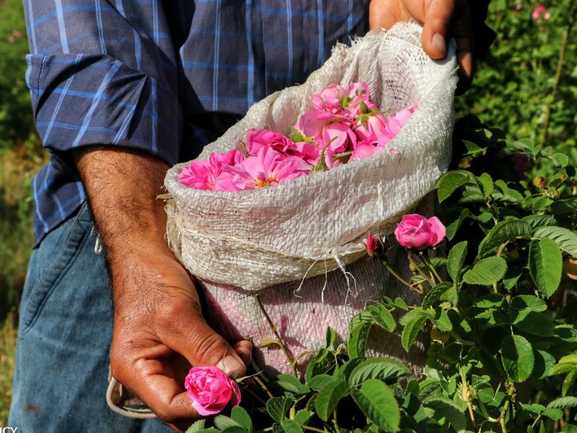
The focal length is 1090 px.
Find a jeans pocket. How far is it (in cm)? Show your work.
Location: (54, 266)
Opposite edges: (20, 330), (85, 204)
Span in the image = √((85 - 20)² + (330 - 204)²) = 142 px
Real span ≈ 14.4 cm
Distance from the camera = focal length × real span / span in the image = 1090 × 14.4 / 142 = 110.5 cm
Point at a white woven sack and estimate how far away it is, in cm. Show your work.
Location: (316, 203)
Opposite edges: (216, 328), (450, 45)
Span in the image = √((450 - 216)² + (328 - 45)²) = 367 px
Real span ≈ 29.2 cm
Distance from the camera = focal length × real span / span in the image = 1090 × 29.2 / 367 = 86.7 cm
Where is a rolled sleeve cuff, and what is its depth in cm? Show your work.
Location: (102, 106)
Opposite edges: (28, 83), (181, 129)
Span in the image = √((181 - 28)² + (129 - 83)²) = 160 px
Real span ≈ 14.5 cm
Distance from the camera = focal length × real span / span in the image = 1090 × 14.5 / 160 = 98.8 cm
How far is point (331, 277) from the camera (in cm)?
86.4
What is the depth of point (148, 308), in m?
0.860
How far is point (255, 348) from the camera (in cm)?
88.3
